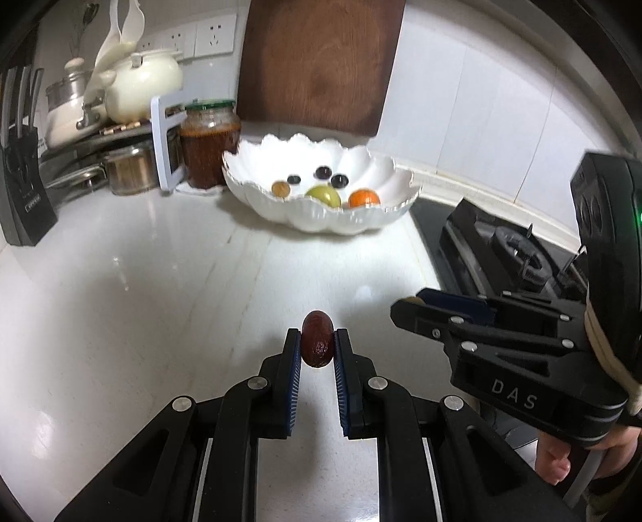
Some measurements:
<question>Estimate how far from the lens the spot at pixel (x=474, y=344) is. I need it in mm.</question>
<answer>84 millimetres.</answer>
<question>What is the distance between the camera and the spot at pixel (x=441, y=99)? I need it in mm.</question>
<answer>374 millimetres.</answer>
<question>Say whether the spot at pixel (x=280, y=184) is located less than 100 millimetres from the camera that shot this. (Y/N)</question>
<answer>N.</answer>
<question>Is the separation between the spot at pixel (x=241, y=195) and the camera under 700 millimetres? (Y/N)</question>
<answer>Y.</answer>
